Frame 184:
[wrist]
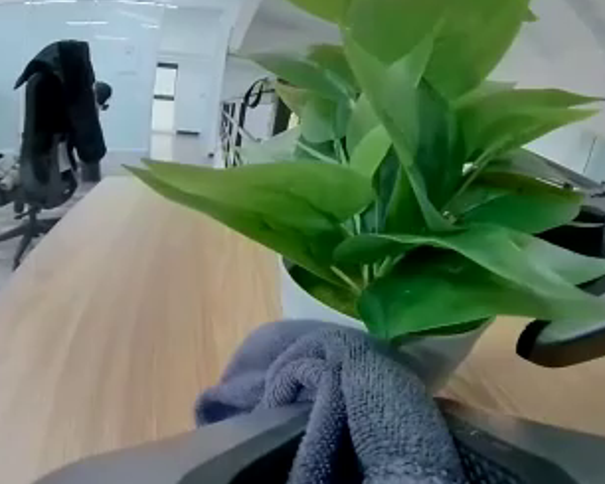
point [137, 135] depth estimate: 4.40 metres.
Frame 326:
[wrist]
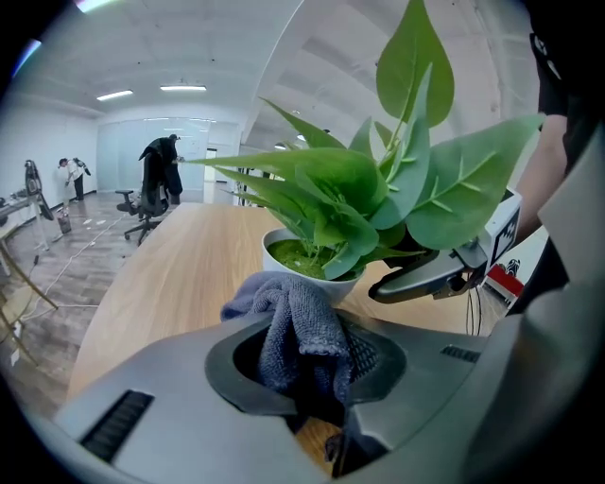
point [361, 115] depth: 3.60 metres.
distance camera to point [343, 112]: 3.63 metres.
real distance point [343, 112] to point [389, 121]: 1.57 metres.
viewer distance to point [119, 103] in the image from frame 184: 4.12 metres.
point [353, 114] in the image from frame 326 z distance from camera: 3.66 metres.
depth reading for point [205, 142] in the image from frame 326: 3.42 metres.
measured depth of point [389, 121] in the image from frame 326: 3.41 metres.
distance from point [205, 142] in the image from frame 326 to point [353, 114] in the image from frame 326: 4.81 metres.
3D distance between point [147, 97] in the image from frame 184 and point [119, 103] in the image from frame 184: 0.42 metres.
